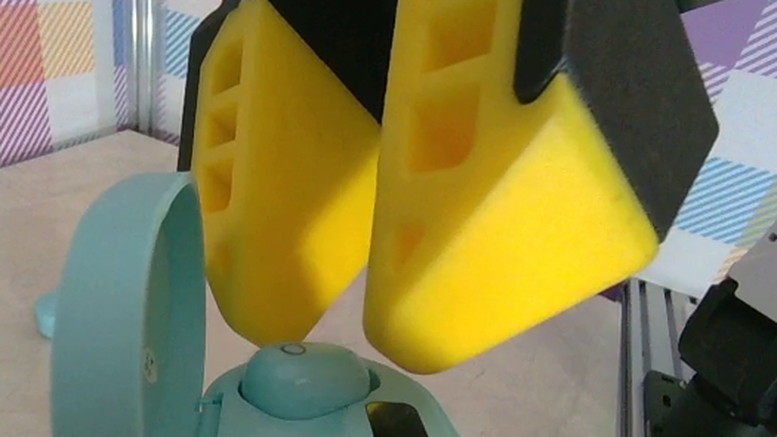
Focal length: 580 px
Compared with the earbud near (293, 379), does the lid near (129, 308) need the focus ring turned more toward minimum focus?
yes
If the arm drove the camera straight at either of the lid or the earbud near (293, 379) at the same speed, which would leave less time to stop before impact?
the lid
To line the lid up horizontally with the earbud near (293, 379) in the image, which way should it slide, left or right?
right
With pixel rows counted downward from the top edge, which has the larger row number, the lid or the earbud near (293, 379)?
the earbud
Is it false that the lid sits left of the photo's centre?
no
Taking the top-left corner as the origin, which would have the maximum y pixel coordinate, the earbud near (293, 379) or the lid?
the earbud
